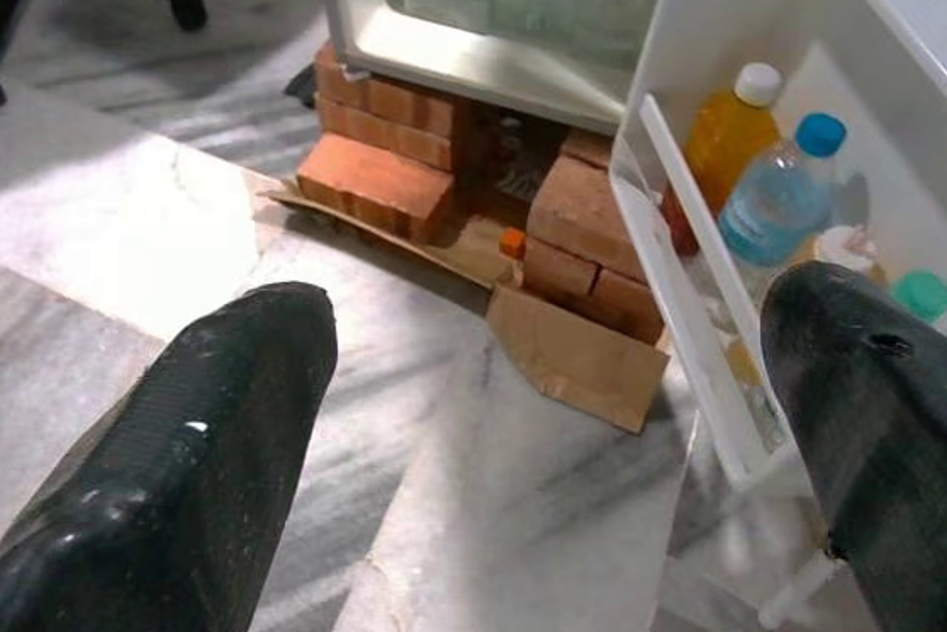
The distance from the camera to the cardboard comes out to 834 millimetres.
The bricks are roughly 101 millimetres across.
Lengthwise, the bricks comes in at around 205 millimetres.
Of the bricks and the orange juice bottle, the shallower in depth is the orange juice bottle.
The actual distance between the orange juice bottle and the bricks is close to 551 millimetres.
